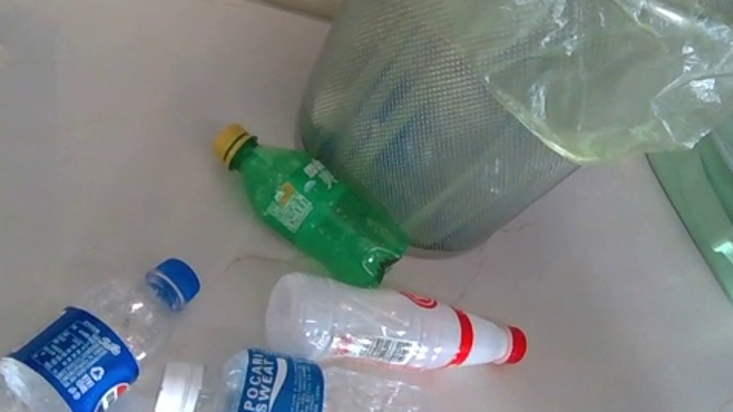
Question: To slide the white-capped bottle at (321, 318) until it touches the blue-capped bottle at (74, 369), which way, left or right, must the white-capped bottle at (321, 318) be pushed as seen in the image?
A: right B: left
Answer: B

Question: If only a small saucer is free to put one down on, which would fit on it less easily, the white-capped bottle at (321, 318) or the blue cap at (173, 280)?
A: the blue cap B: the white-capped bottle
Answer: B

Question: If someone named the wrong side of the white-capped bottle at (321, 318) for the blue cap at (173, 280) from the camera's view, which side would a correction say: left or right?
A: left B: right
Answer: A

